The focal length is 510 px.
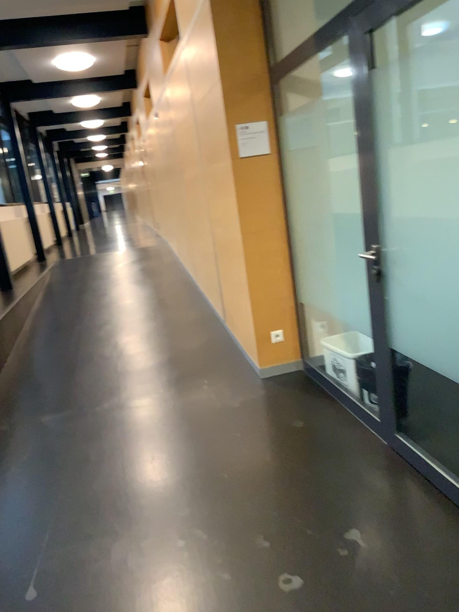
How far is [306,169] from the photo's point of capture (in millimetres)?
3480

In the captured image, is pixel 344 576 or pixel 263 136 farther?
pixel 263 136

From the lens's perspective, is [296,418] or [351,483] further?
[296,418]

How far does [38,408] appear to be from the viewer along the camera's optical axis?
3.67m

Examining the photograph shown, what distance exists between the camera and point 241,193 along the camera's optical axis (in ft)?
11.2

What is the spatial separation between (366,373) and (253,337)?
1059 millimetres

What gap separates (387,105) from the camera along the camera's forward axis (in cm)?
209

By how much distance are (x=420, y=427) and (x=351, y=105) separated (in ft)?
5.52

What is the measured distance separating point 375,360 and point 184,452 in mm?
1145

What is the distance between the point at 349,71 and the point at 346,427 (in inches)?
84.5

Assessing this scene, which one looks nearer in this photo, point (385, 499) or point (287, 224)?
point (385, 499)

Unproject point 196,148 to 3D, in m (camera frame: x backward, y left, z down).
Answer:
(-4.44, 0.28, -1.32)

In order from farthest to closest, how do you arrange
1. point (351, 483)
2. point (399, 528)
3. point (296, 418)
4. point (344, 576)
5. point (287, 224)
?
point (287, 224)
point (296, 418)
point (351, 483)
point (399, 528)
point (344, 576)

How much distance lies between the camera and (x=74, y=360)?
4.50 meters

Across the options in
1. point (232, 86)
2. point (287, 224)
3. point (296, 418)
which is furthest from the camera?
point (287, 224)

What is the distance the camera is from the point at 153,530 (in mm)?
2184

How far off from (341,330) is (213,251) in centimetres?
185

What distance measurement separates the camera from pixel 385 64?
3.25 meters

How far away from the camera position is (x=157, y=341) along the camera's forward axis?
4.71 metres

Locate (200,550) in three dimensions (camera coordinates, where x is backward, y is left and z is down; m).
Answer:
(-2.03, 0.11, 1.00)

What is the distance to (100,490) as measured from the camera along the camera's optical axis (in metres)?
2.54

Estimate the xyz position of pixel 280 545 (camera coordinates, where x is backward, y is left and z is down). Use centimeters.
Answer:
(-200, -20, 97)

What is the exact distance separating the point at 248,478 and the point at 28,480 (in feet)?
3.98
